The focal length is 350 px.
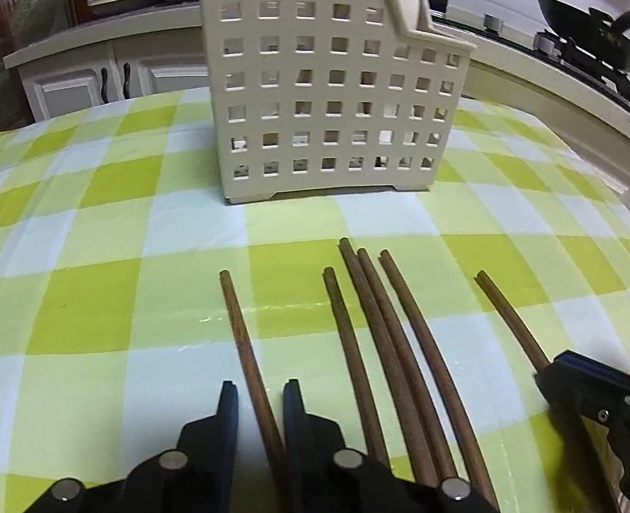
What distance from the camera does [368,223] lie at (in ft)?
0.68

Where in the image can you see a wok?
(595, 37)

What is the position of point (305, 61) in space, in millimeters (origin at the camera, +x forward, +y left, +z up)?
(156, 1, 96)

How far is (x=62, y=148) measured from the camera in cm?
27.0

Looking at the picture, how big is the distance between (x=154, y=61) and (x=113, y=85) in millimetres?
128

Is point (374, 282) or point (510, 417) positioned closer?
point (510, 417)

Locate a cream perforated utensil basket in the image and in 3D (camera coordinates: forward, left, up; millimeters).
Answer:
[320,83], at (166, -5, 89)

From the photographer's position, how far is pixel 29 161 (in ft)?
0.84

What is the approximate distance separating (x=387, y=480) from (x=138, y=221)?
0.19m

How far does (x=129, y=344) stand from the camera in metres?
0.14

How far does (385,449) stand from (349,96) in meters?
0.17

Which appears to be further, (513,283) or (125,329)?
(513,283)

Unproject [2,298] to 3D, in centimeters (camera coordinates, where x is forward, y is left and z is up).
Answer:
(14.3, 17.7, -1.7)

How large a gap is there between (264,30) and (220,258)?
11.6cm

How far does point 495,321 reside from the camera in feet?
0.54

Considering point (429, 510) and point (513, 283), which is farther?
point (513, 283)

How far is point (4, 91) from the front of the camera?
71.9cm

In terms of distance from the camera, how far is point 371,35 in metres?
0.15

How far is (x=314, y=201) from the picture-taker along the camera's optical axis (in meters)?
0.22
